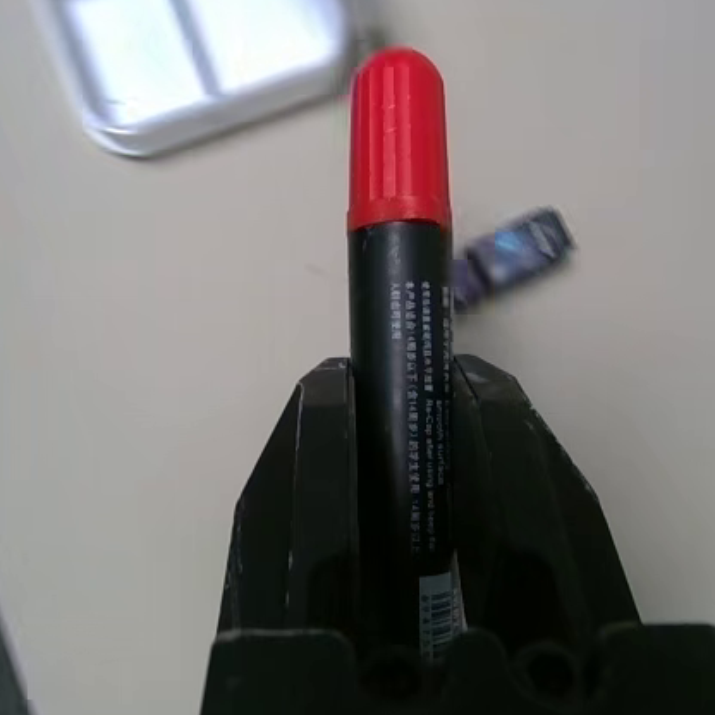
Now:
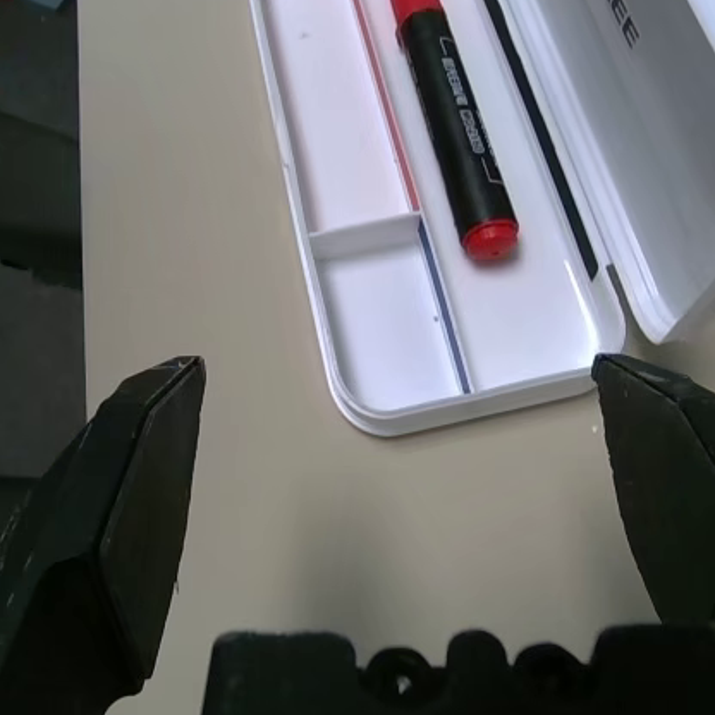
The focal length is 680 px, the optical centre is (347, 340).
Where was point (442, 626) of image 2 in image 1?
[200, 249]
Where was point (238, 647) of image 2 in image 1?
on the gripper
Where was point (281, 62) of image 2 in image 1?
out of view
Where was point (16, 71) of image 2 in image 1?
out of view
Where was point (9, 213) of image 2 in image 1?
out of view
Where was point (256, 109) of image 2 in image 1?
out of view
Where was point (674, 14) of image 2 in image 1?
out of view
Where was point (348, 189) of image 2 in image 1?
out of view
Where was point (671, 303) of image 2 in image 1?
out of view
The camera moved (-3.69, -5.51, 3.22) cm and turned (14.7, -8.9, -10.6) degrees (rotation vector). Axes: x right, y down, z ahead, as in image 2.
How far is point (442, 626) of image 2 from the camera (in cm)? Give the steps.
Same point in image 1: (200, 249)
Lens distortion: small
With the camera's turn undone = (200, 249) rotated by (-14.7, 8.9, 10.6) degrees = (311, 409)
Disparity in y = 409 - 626 = -217 px
Pixels from centre = 409 - 340 = 69 px
Depth = (focal length · move down - pixels from centre · move ahead) / disparity = (680 · (-5.51) - 69 · 3.22) / (-217) = (-3746.8 - 222.18) / (-217) = -3968.98 / (-217) = 18.3 cm
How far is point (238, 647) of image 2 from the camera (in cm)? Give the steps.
Same point in image 1: it moves with the camera, so can't triangulate
Depth by eye ≈ 6.0 cm
